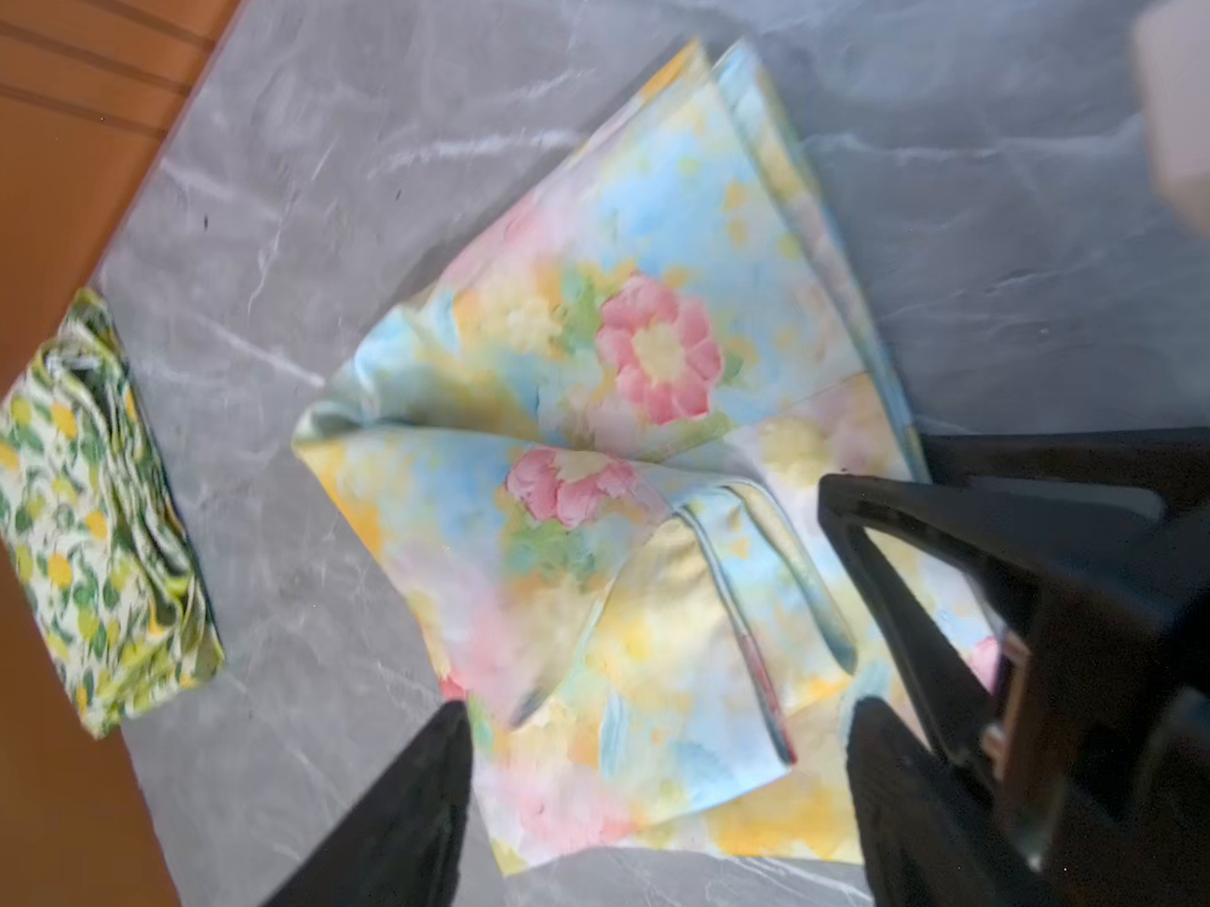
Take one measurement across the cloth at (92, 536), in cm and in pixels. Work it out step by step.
Real size ≈ 21.8 cm
Edges: (31, 361), (152, 706)
Size in pixels = √((152 - 31)² + (706 - 361)²) = 366 px
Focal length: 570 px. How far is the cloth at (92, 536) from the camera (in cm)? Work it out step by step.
Depth = focal length · real size / size in pixels = 570 · 21.8 / 366 = 34.0 cm
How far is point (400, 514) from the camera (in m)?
0.21
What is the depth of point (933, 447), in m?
0.17
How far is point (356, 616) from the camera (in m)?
0.30
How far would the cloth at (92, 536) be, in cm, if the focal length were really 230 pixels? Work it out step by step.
Depth = focal length · real size / size in pixels = 230 · 21.8 / 366 = 13.7 cm
